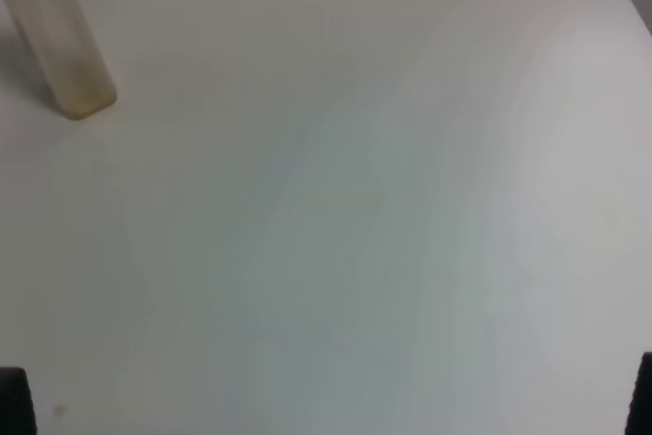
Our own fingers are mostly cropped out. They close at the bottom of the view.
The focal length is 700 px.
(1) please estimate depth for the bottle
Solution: 43.9 cm
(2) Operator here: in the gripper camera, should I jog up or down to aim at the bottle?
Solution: up
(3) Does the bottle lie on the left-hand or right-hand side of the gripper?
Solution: left
